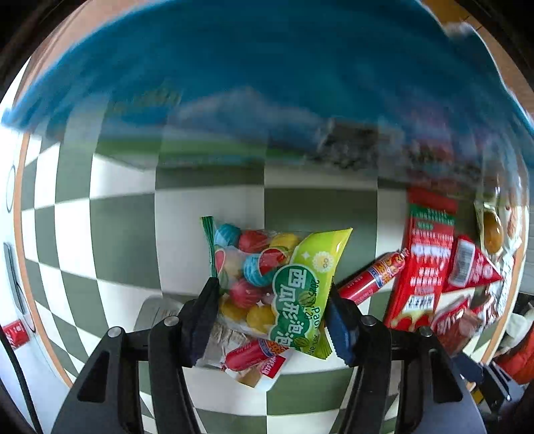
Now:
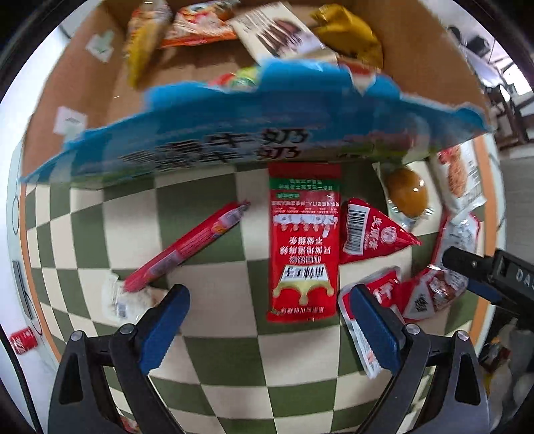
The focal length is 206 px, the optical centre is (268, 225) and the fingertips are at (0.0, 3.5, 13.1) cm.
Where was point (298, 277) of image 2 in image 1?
[415, 306]
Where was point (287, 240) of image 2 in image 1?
[417, 271]
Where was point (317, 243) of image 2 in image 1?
[435, 274]
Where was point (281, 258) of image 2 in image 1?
[409, 288]
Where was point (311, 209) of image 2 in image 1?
[437, 241]
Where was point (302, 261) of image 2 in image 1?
[422, 291]
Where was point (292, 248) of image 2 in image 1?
[419, 278]
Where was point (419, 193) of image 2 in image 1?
[500, 235]
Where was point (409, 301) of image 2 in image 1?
[475, 325]
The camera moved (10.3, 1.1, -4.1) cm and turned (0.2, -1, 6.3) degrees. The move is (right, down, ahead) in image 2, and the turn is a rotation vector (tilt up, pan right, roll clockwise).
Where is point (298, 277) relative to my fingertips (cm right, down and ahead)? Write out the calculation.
Same point in image 1: (415, 306)
Lens distortion: too large to triangulate
Depth by eye ≈ 16.1 cm
Right of the camera = (x − centre x) × depth / focal length = (298 − 268) × 16.1 / 206 = 2.3 cm
Down from the camera = (y − centre y) × depth / focal length = (277 − 225) × 16.1 / 206 = 4.1 cm
Offset = (right, down, depth) − fingertips = (2.3, 4.1, 16.1) − (0.0, 3.5, 13.1) = (2.3, 0.6, 3.0) cm
Between the fingers? no
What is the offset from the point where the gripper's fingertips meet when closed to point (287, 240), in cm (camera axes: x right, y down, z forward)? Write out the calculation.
Same point in image 1: (417, 271)
Lens distortion: too large to triangulate
Depth by eye ≈ 16.0 cm
Right of the camera = (x − centre x) × depth / focal length = (287 − 268) × 16.0 / 206 = 1.5 cm
Down from the camera = (y − centre y) × depth / focal length = (240 − 225) × 16.0 / 206 = 1.2 cm
Offset = (right, down, depth) − fingertips = (1.5, 1.2, 16.0) − (0.0, 3.5, 13.1) = (1.5, -2.3, 2.9) cm
Between the fingers? no
